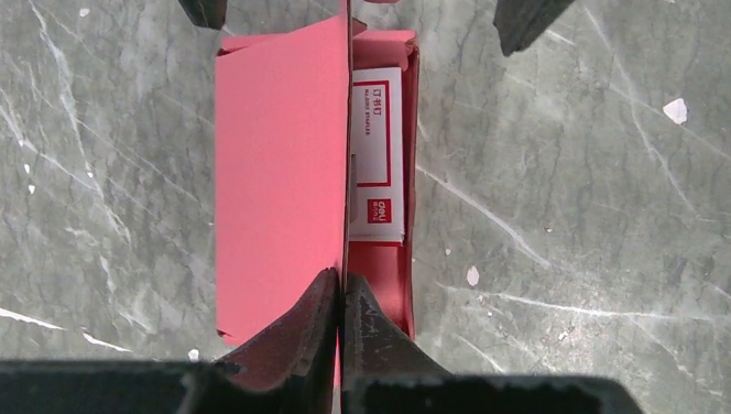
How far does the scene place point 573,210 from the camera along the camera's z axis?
0.203 metres

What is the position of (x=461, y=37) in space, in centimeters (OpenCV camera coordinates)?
(4.1, -7.3, 20.7)

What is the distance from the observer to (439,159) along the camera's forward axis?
21.1cm

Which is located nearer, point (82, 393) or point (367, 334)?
point (82, 393)

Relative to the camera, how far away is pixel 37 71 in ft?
0.791

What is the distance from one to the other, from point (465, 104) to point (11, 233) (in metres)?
0.242

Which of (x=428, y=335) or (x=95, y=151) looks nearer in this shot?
(x=428, y=335)

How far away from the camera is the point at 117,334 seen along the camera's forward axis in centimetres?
24.1

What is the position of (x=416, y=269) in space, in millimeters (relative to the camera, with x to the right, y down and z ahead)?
(23, 28, 215)

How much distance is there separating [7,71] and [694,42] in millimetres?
321

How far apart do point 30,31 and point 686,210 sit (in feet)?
1.046

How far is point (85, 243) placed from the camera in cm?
24.1

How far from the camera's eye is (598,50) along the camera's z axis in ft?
0.651

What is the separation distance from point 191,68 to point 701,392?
0.886ft

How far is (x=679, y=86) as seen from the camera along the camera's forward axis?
0.637 feet

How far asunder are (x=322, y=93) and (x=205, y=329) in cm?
14.3

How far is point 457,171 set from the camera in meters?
0.210

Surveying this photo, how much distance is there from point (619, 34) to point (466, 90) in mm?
65

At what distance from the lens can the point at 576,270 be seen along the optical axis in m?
0.204

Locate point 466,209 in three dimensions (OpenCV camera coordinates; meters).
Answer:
(0.044, 0.001, 0.210)

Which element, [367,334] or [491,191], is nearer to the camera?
[367,334]

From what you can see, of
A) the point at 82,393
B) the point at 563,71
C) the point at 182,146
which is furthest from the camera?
the point at 182,146

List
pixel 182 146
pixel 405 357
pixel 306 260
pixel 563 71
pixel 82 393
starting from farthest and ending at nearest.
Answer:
pixel 182 146, pixel 563 71, pixel 306 260, pixel 405 357, pixel 82 393
